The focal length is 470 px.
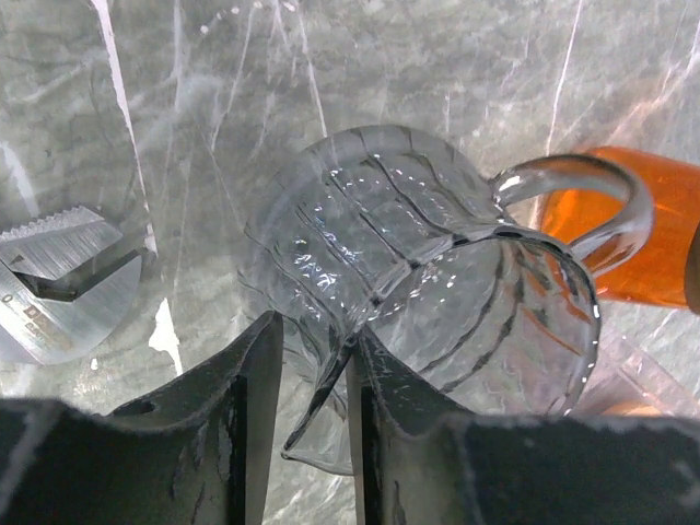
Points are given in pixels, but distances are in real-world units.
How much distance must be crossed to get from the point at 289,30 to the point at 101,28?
6.5cm

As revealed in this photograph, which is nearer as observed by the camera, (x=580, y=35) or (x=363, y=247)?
(x=363, y=247)

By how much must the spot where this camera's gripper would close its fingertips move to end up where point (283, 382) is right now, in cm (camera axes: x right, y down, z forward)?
(-1.8, 3.6, 6.4)

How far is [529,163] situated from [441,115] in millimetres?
61

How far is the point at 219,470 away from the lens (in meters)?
0.07

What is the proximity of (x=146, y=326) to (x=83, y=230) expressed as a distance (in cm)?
4.7

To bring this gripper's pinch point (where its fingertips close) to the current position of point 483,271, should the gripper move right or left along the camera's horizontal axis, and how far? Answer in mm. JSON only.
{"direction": "right", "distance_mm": 60}

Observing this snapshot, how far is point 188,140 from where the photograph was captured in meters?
0.17

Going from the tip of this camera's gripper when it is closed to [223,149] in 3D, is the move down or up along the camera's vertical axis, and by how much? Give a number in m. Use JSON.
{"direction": "up", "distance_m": 0.060}

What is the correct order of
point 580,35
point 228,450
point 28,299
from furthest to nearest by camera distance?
1. point 580,35
2. point 28,299
3. point 228,450

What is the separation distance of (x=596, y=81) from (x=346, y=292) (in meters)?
0.22

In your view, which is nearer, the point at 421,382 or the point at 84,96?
the point at 421,382

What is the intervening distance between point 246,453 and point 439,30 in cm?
19.3

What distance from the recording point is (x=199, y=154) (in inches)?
6.69

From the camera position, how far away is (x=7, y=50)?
134 millimetres

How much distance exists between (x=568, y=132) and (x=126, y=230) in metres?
0.23

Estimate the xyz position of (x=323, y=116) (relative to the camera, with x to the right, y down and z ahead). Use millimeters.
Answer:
(-11, -59, 191)

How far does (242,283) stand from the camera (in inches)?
7.51

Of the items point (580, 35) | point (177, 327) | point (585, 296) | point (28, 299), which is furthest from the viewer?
point (580, 35)

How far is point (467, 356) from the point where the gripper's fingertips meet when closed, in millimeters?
65

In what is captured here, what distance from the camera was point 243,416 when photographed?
83mm

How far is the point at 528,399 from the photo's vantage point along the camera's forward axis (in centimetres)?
17.4

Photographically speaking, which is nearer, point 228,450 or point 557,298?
point 228,450

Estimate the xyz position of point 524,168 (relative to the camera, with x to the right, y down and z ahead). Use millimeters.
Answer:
(89, -48, 245)

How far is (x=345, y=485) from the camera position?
0.819 ft

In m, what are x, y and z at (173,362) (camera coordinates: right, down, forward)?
(-0.070, 0.040, 0.185)

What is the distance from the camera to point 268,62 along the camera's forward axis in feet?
0.57
